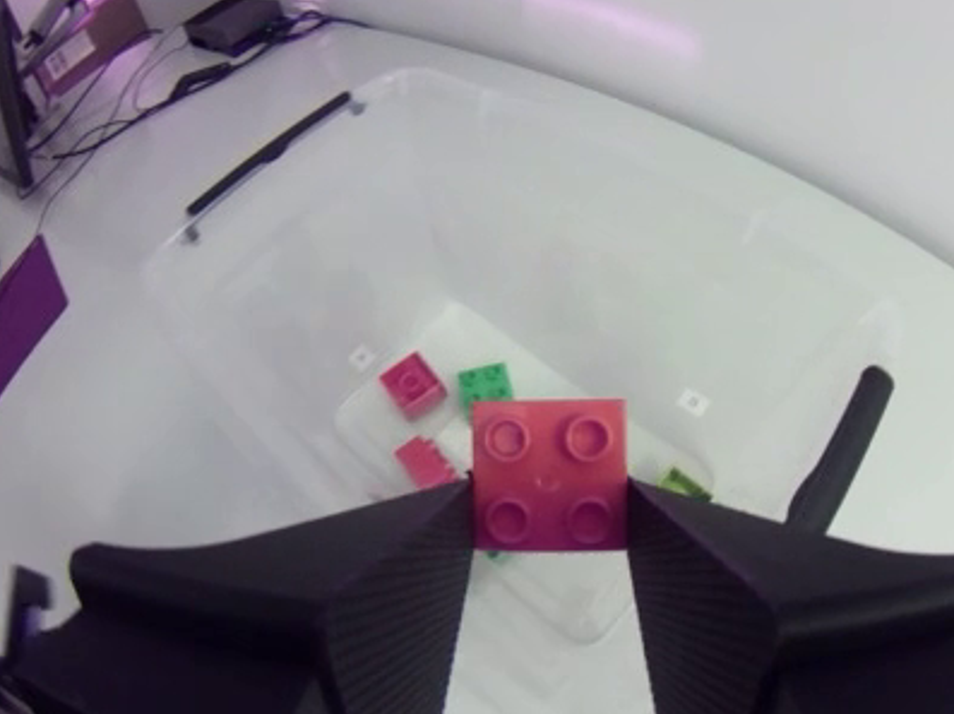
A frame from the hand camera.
If a depth cutoff kept only the closer of the pink brick at column 549, row 445 and the green brick at column 479, row 381, would the pink brick at column 549, row 445 be kept?
1: yes
2: no
1
Towing the green brick at column 479, row 381 and the pink brick at column 549, row 445 away from the lens together, is the green brick at column 479, row 381 the trailing one?
1: no
2: yes
1
